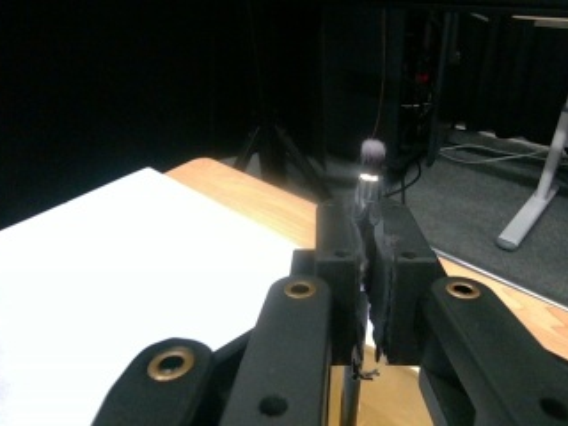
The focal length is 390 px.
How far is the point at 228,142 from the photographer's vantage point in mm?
1633

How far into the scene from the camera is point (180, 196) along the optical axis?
536 millimetres

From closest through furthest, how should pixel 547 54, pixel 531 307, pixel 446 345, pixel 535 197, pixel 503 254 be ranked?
pixel 446 345 < pixel 531 307 < pixel 503 254 < pixel 535 197 < pixel 547 54

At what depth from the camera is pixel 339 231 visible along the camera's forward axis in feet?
0.297

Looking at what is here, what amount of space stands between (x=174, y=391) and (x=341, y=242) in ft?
0.151

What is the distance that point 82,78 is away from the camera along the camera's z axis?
43.75 inches

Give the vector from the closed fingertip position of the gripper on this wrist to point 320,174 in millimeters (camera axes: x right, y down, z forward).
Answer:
(149, -179, 1632)

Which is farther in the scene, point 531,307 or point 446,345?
point 531,307

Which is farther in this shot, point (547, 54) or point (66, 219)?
point (547, 54)

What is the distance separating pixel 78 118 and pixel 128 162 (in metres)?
0.205

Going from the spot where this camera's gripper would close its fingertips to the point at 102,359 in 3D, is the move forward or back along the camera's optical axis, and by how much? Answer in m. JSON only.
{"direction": "forward", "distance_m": 0.220}

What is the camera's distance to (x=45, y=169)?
1.102 meters

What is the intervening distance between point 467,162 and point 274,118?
957 mm

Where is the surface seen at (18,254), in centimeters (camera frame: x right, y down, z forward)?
(-29.6, 4.7, 46.1)

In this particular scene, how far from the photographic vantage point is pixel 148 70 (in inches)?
49.62

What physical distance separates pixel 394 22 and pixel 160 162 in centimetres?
96.3

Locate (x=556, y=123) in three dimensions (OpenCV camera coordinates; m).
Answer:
(1.316, -0.434, 1.736)

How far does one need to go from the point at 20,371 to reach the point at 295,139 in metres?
1.475

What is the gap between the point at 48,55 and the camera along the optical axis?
1033 millimetres

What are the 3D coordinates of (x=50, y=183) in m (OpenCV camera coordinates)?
(-0.637, -0.081, 1.122)

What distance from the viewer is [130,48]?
3.924 feet

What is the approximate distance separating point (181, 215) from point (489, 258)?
1136mm

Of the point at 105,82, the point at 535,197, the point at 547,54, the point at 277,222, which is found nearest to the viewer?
the point at 277,222

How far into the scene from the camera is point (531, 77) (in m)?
1.719

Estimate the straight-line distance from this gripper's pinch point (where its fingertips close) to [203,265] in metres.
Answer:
0.324

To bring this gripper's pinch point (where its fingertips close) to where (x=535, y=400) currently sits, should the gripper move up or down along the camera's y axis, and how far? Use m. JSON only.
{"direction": "down", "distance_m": 0.017}

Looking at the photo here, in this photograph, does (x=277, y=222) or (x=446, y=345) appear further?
(x=277, y=222)
